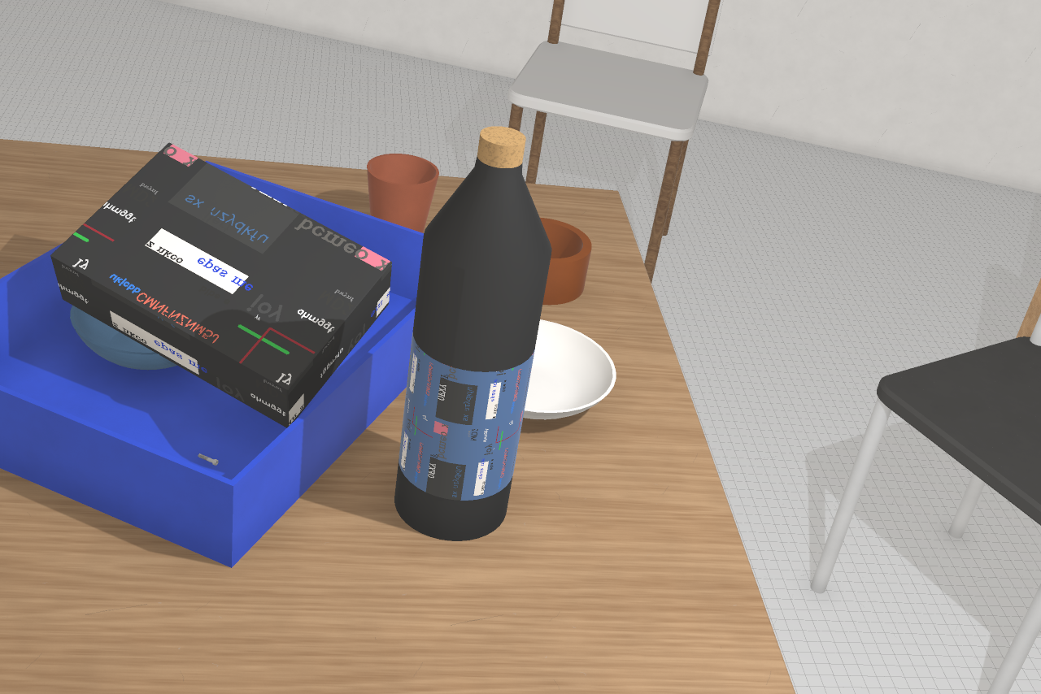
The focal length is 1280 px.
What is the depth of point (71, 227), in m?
1.264
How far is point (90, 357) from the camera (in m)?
1.084
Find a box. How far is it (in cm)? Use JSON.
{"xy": [224, 282], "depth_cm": 101.4}
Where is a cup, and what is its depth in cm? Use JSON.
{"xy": [400, 197], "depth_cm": 127.3}
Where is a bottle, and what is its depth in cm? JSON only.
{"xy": [472, 348], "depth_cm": 86.4}
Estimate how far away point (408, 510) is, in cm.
96.0
